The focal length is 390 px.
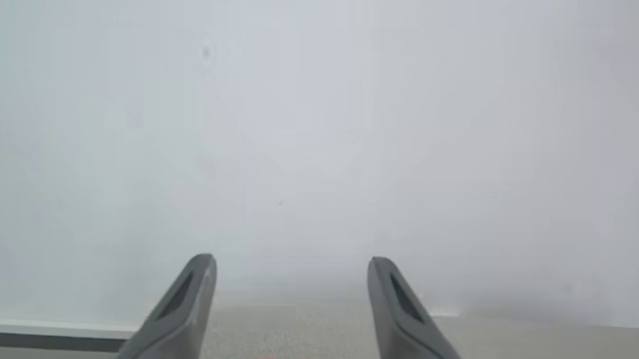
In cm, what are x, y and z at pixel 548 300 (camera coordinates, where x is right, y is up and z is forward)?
(49.8, -26.1, 83.4)

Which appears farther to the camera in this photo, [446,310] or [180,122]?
[446,310]

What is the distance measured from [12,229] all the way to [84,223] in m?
0.115

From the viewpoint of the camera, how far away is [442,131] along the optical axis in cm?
63.7

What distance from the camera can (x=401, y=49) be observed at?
58.0 cm

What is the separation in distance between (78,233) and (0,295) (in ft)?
0.675

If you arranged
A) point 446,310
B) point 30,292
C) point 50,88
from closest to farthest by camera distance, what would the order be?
1. point 50,88
2. point 30,292
3. point 446,310

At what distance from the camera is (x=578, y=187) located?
2.371ft

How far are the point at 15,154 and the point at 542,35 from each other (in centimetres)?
77.9

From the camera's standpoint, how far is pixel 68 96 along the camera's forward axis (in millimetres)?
527

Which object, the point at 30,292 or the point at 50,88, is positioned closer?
the point at 50,88

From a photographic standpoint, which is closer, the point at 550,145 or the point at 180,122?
the point at 180,122

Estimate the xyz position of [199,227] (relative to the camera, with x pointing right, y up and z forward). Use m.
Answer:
(-0.201, -0.079, 0.634)

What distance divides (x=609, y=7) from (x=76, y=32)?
0.729 meters

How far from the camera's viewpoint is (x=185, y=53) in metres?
0.534

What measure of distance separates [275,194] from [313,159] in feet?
0.277

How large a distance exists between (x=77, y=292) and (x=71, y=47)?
408mm

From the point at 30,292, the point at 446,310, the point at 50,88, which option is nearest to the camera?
the point at 50,88

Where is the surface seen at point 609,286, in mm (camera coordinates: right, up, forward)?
(641, -235, 851)

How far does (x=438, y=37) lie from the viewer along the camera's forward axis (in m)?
0.581

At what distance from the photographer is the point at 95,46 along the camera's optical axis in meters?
0.512

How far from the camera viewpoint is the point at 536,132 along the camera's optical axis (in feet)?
2.176

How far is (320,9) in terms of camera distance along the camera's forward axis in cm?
54.4
